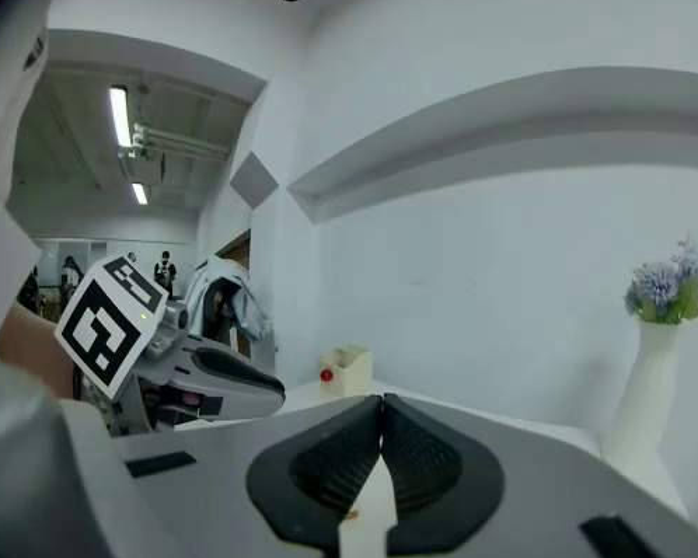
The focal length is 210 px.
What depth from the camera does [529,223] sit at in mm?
381

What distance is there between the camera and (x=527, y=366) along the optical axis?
0.364 metres

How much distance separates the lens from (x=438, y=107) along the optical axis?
0.412 meters

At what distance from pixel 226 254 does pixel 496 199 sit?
8.542ft

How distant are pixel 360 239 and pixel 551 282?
62.1cm

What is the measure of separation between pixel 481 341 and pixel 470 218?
1.080 ft

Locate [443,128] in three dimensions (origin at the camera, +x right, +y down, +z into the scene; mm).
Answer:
(244, -426, 484)

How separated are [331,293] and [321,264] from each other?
15.0cm

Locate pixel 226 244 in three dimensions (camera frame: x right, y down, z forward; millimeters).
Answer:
(-1178, -332, 1953)

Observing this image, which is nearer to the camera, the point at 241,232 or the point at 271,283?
the point at 271,283

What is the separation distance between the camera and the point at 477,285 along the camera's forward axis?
47.5 cm

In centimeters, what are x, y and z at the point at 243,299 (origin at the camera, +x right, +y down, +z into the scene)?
(-34.1, 6.1, 66.3)

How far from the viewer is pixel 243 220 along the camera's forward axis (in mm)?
1569

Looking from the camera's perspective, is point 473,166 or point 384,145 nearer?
point 473,166

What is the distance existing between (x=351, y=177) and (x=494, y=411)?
94.5 centimetres

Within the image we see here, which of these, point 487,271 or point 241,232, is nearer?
point 487,271

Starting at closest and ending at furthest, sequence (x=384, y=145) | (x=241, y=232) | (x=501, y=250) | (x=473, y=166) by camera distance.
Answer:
1. (x=501, y=250)
2. (x=473, y=166)
3. (x=384, y=145)
4. (x=241, y=232)

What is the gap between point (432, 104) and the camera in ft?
1.339

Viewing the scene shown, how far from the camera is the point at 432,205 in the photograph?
0.577 meters

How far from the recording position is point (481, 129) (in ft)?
1.475

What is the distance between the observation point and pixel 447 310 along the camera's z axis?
53.3 centimetres

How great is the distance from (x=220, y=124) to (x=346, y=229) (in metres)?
2.835

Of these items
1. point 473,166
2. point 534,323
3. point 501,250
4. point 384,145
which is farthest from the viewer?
point 384,145
